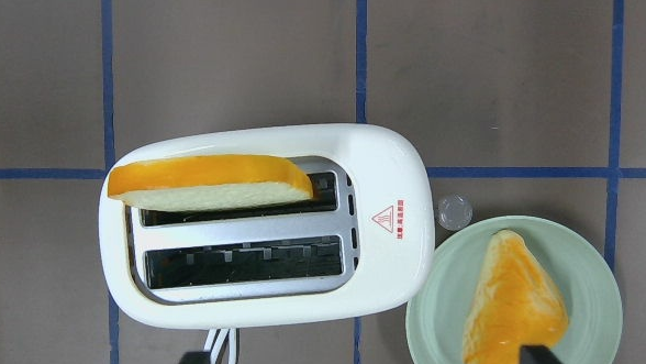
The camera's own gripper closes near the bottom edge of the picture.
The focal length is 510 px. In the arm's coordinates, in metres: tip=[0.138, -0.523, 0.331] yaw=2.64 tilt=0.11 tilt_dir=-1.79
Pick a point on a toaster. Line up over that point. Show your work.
Toaster: pixel (345, 252)
Where the gripper would land: (351, 260)
Offset right in the picture: about -0.004 m
Offset up in the picture: about 0.006 m
Picture right, in the arm's axes = (cos(yaw), sin(yaw)) = (cos(2.64), sin(2.64)) = (-0.877, 0.481)
Picture up, in the arm's axes = (-sin(yaw), cos(yaw)) = (-0.481, -0.877)
Move = offset right * picture right + offset up * picture up = -0.004 * (-0.877, 0.481) + 0.006 * (-0.481, -0.877) = (0.001, -0.007) m
New position = tip + move = (0.138, -0.523) + (0.001, -0.007) = (0.139, -0.530) m
Length of the move = sqrt(0.001^2 + (-0.007)^2) = 0.007 m
Lined up before moving (within 0.02 m)? 0.007 < 0.02, so yes
